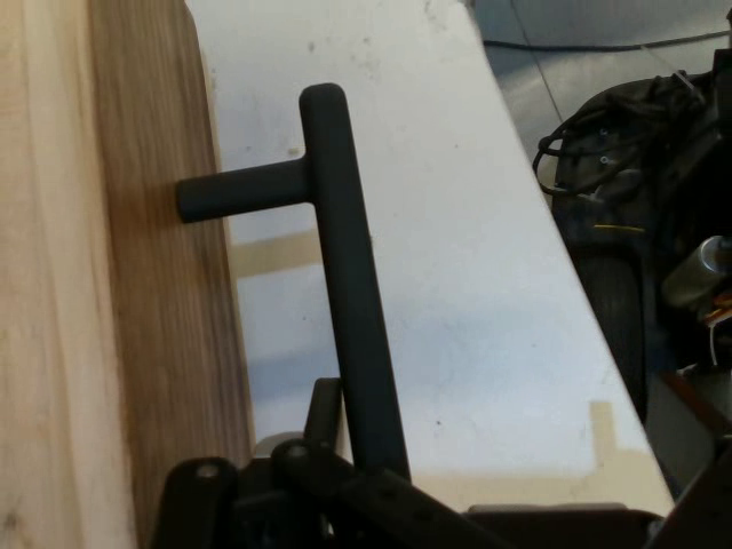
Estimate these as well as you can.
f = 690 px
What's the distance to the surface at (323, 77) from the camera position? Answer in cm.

roughly 28.9 centimetres

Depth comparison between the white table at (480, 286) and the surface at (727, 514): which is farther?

the white table at (480, 286)

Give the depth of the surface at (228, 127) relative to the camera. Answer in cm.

roughly 28.9 centimetres

